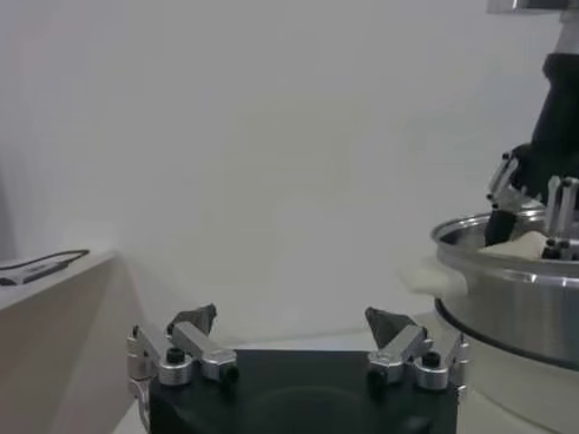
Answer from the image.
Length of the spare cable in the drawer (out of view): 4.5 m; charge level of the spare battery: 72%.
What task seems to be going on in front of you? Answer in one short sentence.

Another robot arm seems to be reaching into a round pot to handle something pale.

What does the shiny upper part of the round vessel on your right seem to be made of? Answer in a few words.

Shiny metal, likely stainless steel

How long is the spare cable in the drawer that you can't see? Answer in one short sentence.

The spare cable is 4.5 m long.

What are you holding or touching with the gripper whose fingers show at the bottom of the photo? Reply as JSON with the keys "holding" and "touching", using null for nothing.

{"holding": null, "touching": null}

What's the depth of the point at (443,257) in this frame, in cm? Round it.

I'd estimate 35 cm.

